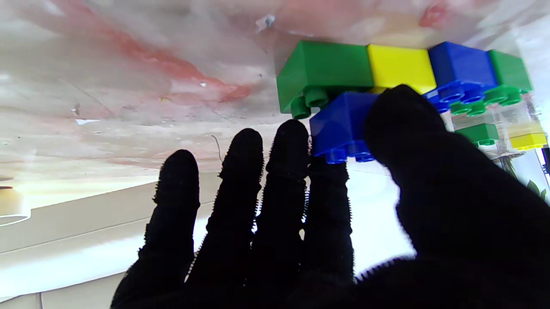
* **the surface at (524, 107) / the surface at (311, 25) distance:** 28 cm
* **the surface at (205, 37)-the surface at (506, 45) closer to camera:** The surface at (205, 37)
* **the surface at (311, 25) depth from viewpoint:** 9 cm
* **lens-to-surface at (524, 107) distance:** 23 cm
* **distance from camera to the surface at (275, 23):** 8 cm
